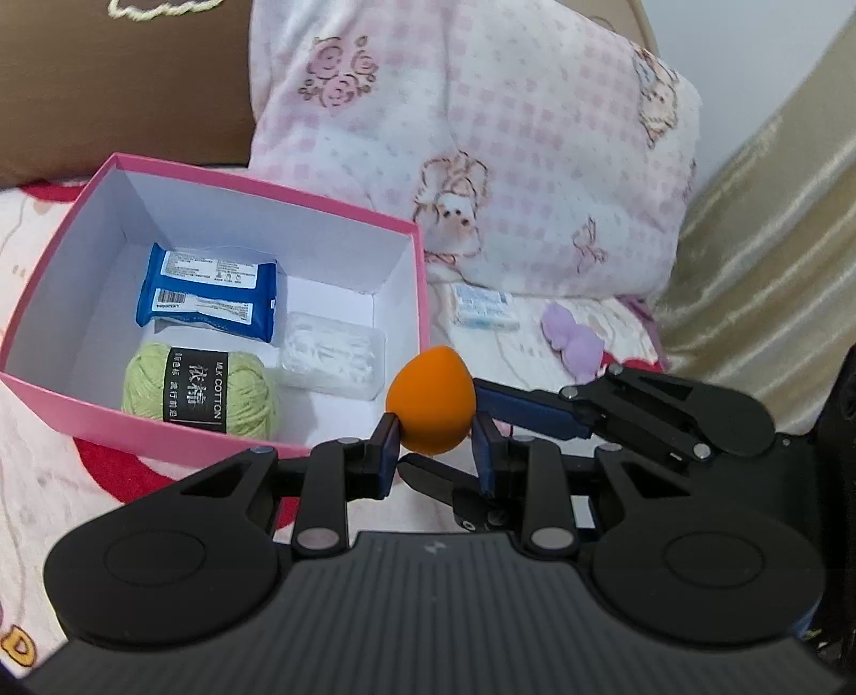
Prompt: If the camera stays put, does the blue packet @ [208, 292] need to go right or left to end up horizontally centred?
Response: Right.

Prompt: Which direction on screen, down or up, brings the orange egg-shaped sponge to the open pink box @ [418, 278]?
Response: Up.

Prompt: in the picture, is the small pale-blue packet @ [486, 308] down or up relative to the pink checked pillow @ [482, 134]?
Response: Down.

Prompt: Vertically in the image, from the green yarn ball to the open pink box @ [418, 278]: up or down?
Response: Up.

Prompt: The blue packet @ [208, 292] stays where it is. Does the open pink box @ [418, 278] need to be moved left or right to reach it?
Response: Left.

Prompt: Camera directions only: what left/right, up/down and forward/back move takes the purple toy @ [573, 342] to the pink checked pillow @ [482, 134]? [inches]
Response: 4.6 inches to the left, 8.8 inches up, 3.0 inches back.

